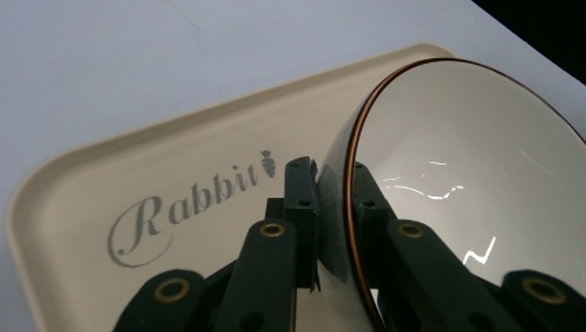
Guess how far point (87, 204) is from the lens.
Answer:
~14.9cm
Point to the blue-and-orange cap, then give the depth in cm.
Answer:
I can't find the blue-and-orange cap in this picture.
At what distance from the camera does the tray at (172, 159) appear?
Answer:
~17.4cm
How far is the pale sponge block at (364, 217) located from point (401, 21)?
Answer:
I can't answer that: there isn't a pale sponge block in the photo.
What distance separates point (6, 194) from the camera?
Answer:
~14.3cm
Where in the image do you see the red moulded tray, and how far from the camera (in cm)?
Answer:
The camera can't see the red moulded tray from here.
